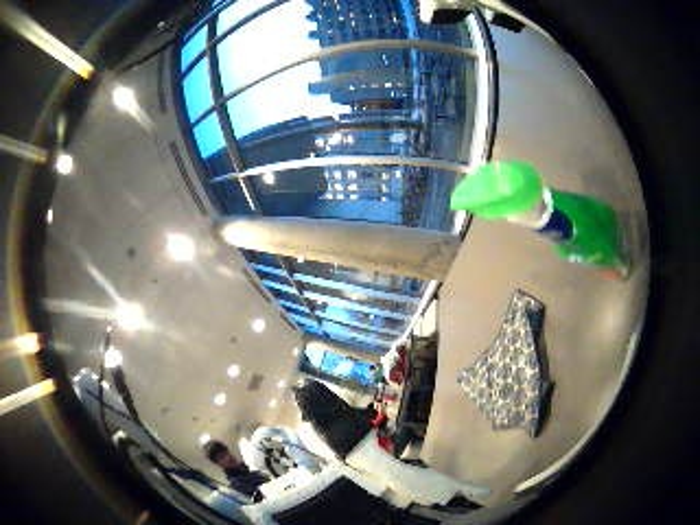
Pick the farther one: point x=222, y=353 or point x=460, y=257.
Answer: Point x=222, y=353.
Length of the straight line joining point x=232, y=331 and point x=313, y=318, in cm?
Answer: 257 cm.
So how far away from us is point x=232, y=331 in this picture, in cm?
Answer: 330 cm.
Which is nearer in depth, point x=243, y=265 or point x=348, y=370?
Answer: Point x=243, y=265.
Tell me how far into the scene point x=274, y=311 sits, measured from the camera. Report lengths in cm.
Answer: 483 cm.
